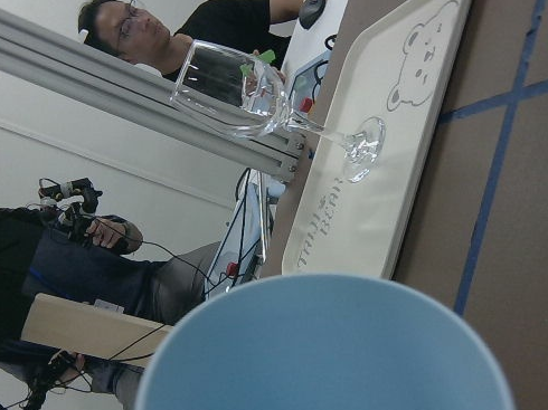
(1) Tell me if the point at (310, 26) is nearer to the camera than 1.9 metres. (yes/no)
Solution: yes
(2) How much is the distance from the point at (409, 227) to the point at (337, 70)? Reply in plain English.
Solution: The actual distance between the point at (409, 227) and the point at (337, 70) is close to 0.351 metres.
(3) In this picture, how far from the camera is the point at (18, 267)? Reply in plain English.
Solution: The point at (18, 267) appears at a camera distance of 1.161 metres.
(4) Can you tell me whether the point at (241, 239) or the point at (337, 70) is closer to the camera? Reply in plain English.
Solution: Between the point at (241, 239) and the point at (337, 70), the one that comes first in depth is the point at (337, 70).
